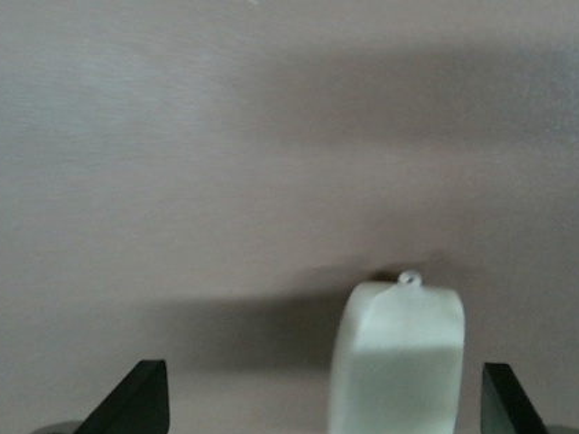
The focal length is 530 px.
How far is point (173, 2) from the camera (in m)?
0.166
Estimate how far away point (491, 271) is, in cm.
18.8
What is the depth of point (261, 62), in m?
0.170
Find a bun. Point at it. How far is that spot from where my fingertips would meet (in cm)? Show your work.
Where the fingertips would meet: at (324, 393), depth ≈ 16.4 cm
Bun: at (400, 394), depth ≈ 16.2 cm
Ahead = object depth − fingertip depth = 16.2 − 16.4 = -0.2 cm
Right of the fingertips ≈ 2.3 cm
Down from the fingertips ≈ -0.1 cm
Distance = √(ahead² + right² + down²) = √((-0.2)² + 2.3² + (-0.1)²) = 2.3 cm
